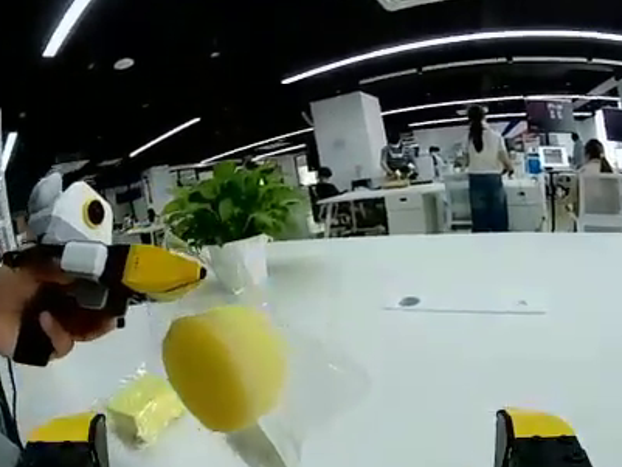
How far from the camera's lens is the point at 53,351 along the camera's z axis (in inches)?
7.62

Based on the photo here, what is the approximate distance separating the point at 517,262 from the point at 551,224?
2.939 metres

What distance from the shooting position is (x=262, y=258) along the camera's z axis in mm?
850

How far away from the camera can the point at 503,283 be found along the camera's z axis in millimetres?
560

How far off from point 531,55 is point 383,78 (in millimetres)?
2490

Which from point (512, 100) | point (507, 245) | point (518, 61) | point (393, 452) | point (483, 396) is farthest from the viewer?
point (512, 100)

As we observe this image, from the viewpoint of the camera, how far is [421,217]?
10.051ft

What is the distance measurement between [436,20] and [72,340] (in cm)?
410.7

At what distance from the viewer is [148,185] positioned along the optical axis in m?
5.561

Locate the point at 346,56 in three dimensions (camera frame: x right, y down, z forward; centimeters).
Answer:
(46.7, -231.0, 379.0)

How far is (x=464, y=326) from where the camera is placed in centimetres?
43.8

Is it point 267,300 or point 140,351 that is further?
point 267,300

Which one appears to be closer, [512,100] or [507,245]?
[507,245]

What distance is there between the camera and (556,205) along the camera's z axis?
2.895 m

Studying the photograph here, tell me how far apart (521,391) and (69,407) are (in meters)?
0.620

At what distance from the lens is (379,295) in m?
0.626

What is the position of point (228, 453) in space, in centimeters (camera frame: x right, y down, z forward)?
(-8.2, 21.7, 26.4)

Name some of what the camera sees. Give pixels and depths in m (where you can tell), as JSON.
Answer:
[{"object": "flat pale yellow-green block", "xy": [145, 407], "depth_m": 0.296}, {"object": "potted plant", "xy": [233, 202], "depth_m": 0.756}, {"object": "white table", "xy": [470, 373], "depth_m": 0.327}, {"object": "round yellow silicone block", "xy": [224, 366]}]
